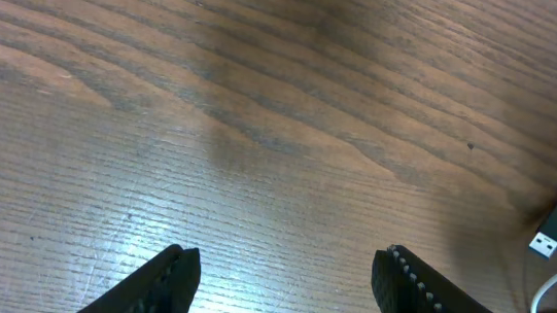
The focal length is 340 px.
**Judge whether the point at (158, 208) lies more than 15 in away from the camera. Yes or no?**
No

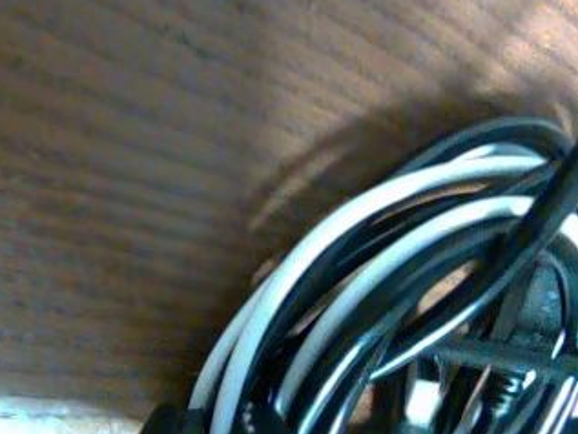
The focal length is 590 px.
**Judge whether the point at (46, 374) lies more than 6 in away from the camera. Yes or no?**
No

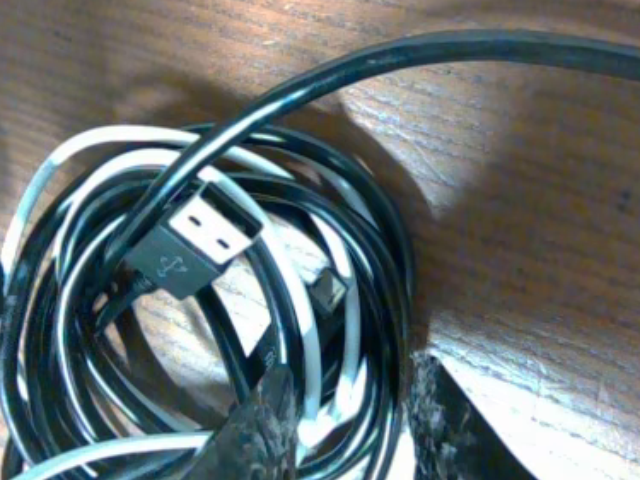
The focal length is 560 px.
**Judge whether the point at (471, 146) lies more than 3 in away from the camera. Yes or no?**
Yes

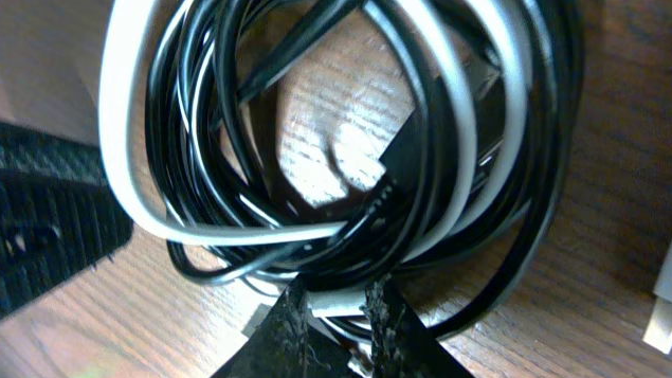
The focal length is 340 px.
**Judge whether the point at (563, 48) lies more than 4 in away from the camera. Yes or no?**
No

